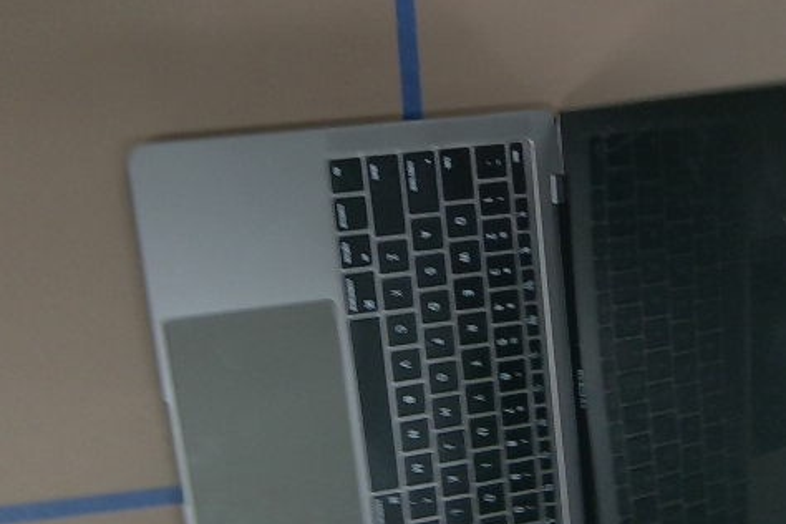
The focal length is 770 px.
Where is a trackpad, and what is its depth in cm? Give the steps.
Position in the image: (259, 390)
Edge pixels: (185, 449), (349, 423)
Apparent size = √((349 − 185)² + (449 − 423)²) = 166 px
Real size ≈ 8.3 cm
Depth = focal length × real size / apparent size = 770 × 8.3 / 166 = 38.5 cm
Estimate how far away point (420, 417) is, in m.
0.41
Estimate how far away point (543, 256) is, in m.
0.41
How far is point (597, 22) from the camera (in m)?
0.41
